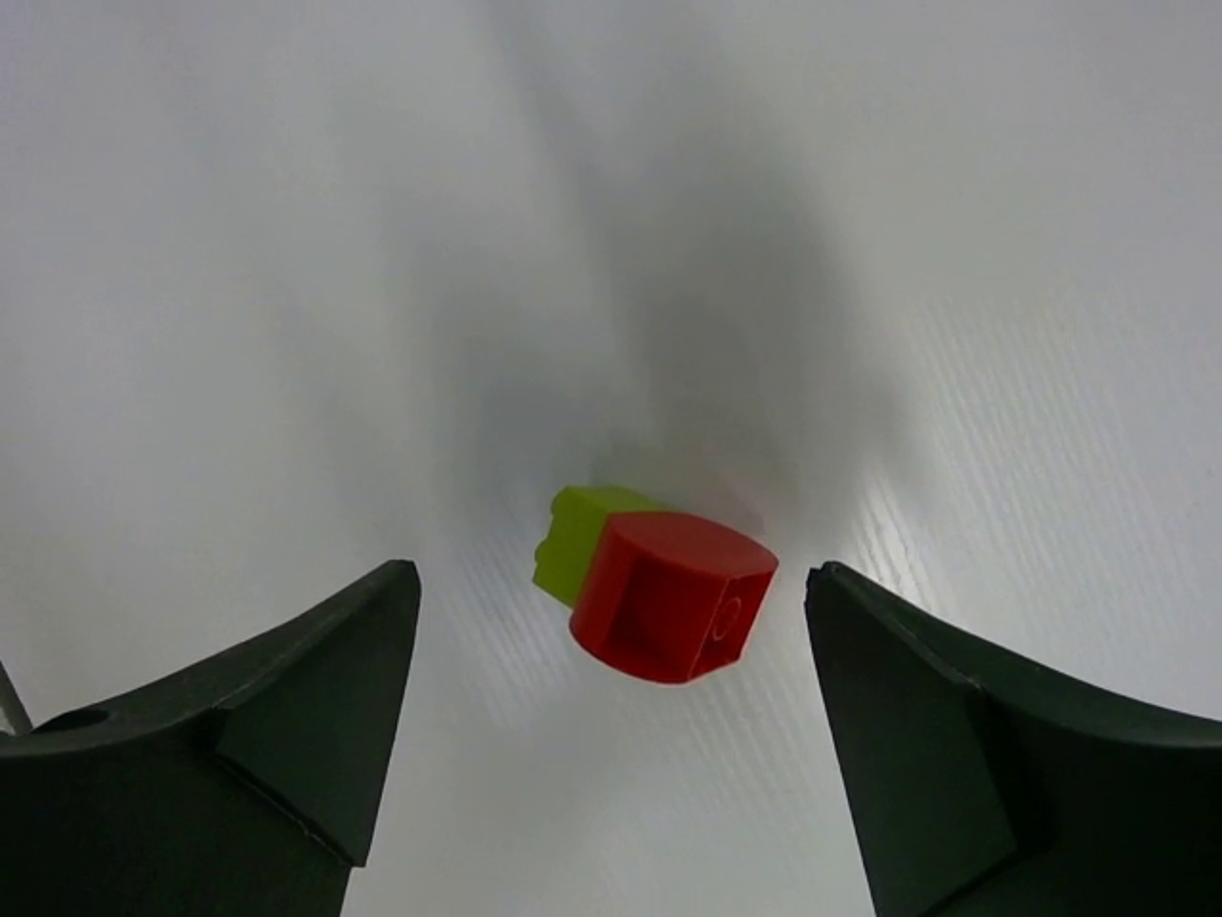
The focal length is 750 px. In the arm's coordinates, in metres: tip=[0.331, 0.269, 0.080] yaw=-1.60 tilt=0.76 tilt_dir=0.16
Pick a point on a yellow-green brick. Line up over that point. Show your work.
Yellow-green brick: at (579, 507)
Spot straight below the gripper: (642, 534)
Offset right in the picture: about -0.021 m
Offset up in the picture: about 0.003 m
Picture right, in the arm's axes = (cos(yaw), sin(yaw)) = (cos(-1.60), sin(-1.60)) = (-0.029, -1.000)
Picture up, in the arm's axes = (-sin(yaw), cos(yaw)) = (1.000, -0.029)
Move = offset right * picture right + offset up * picture up = -0.021 * (-0.029, -1.000) + 0.003 * (1.000, -0.029) = (0.004, 0.021) m
Target = tip + move = (0.331, 0.269) + (0.004, 0.021) = (0.335, 0.290) m
Length of the move = sqrt(0.004^2 + 0.021^2) = 0.021 m
Lined up before moving (within 0.02 m)? 0.021 >= 0.02, so no
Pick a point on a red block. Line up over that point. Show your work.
Red block: at (676, 583)
Spot straight below the gripper: (642, 534)
Offset right in the picture: about 0.009 m
Offset up in the picture: about -0.012 m
Picture right, in the arm's axes = (cos(yaw), sin(yaw)) = (cos(-1.60), sin(-1.60)) = (-0.029, -1.000)
Picture up, in the arm's axes = (-sin(yaw), cos(yaw)) = (1.000, -0.029)
Move = offset right * picture right + offset up * picture up = 0.009 * (-0.029, -1.000) + (-0.012) * (1.000, -0.029) = (-0.012, -0.009) m
Target = tip + move = (0.331, 0.269) + (-0.012, -0.009) = (0.319, 0.260) m
Length of the move = sqrt((-0.012)^2 + (-0.009)^2) = 0.015 m
Lined up before moving (within 0.02 m)? 0.015 < 0.02, so yes
